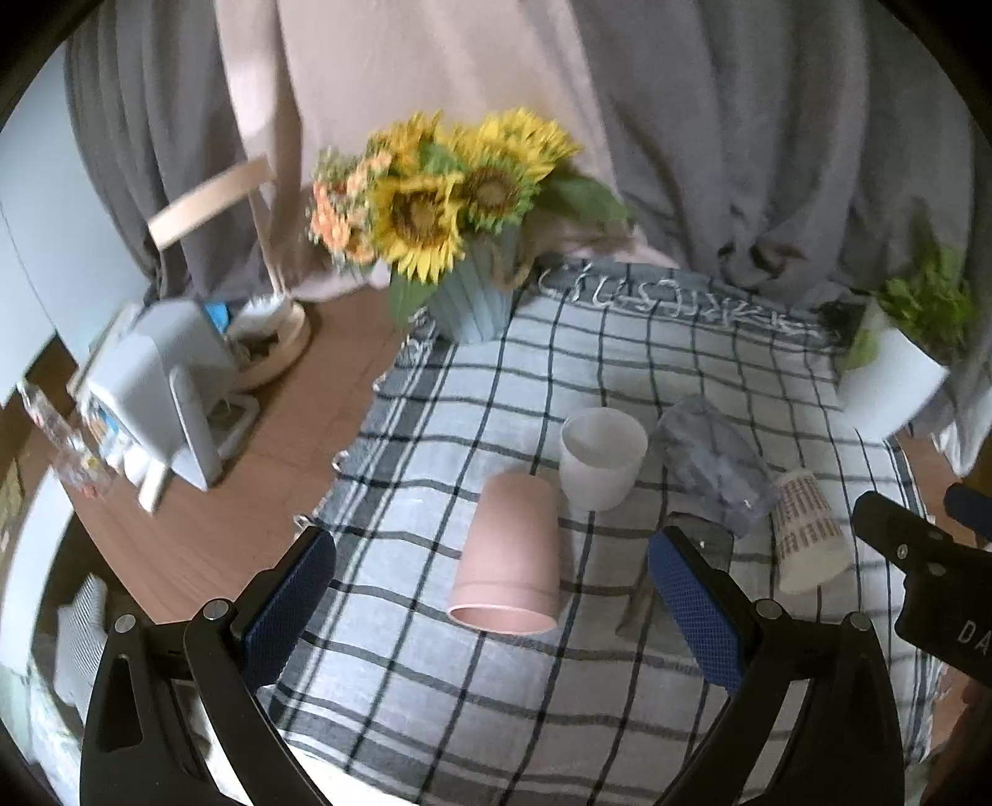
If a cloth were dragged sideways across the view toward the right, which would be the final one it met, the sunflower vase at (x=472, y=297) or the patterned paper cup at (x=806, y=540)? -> the patterned paper cup
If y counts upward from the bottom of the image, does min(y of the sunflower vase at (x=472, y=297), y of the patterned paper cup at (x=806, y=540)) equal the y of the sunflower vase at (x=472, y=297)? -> no
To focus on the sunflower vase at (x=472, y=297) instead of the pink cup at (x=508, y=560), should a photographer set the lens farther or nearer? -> farther
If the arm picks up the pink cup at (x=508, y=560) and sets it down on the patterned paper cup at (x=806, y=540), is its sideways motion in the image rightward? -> yes
